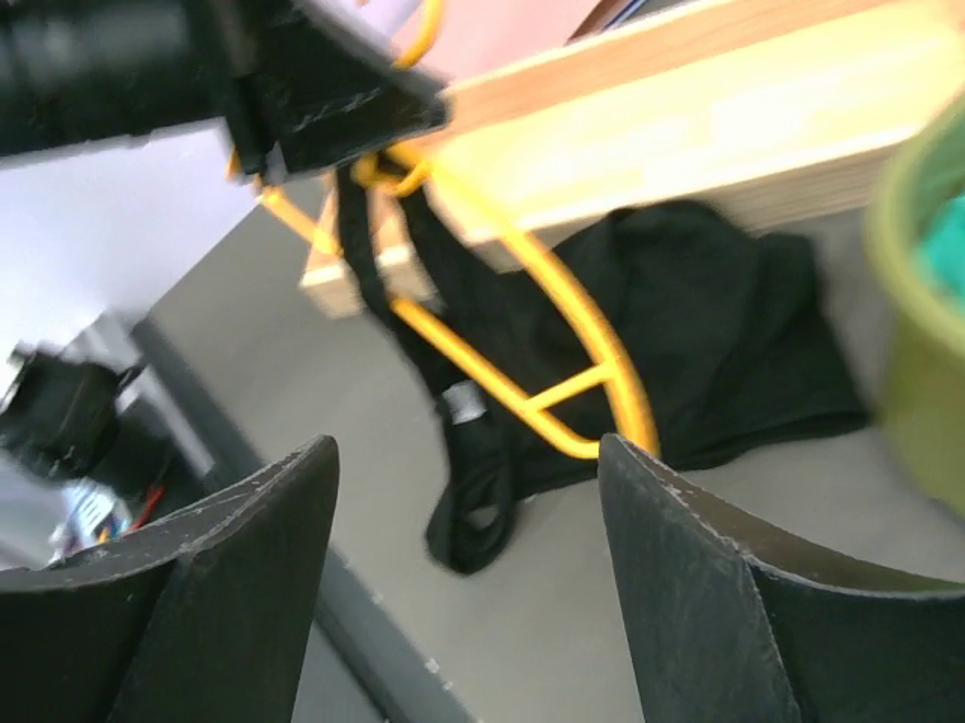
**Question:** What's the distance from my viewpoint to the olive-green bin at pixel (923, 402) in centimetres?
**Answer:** 23.2 cm

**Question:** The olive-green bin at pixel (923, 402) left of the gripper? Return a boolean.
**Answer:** False

